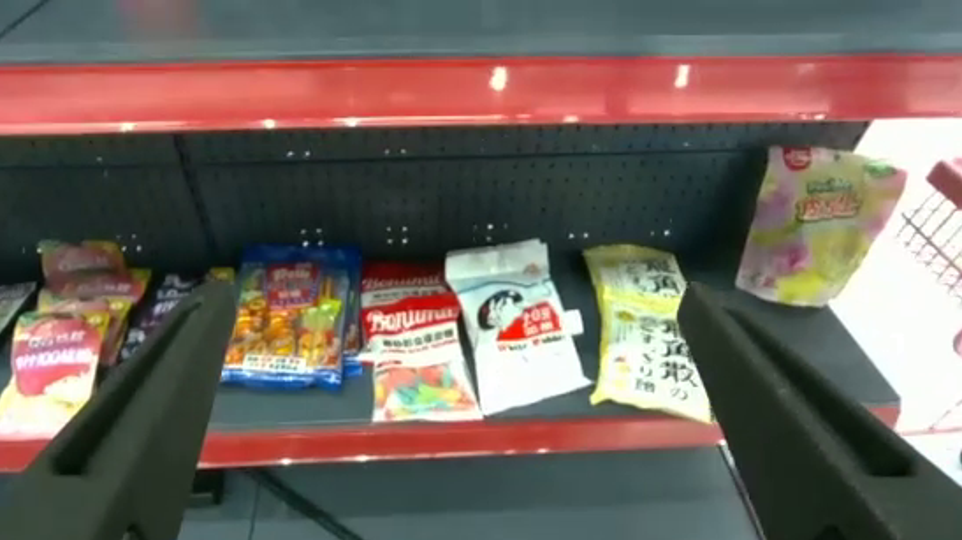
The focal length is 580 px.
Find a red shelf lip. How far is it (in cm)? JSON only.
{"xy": [495, 90], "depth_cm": 36.8}
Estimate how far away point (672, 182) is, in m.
0.788
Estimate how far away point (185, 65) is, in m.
0.356
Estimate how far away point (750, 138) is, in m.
0.740
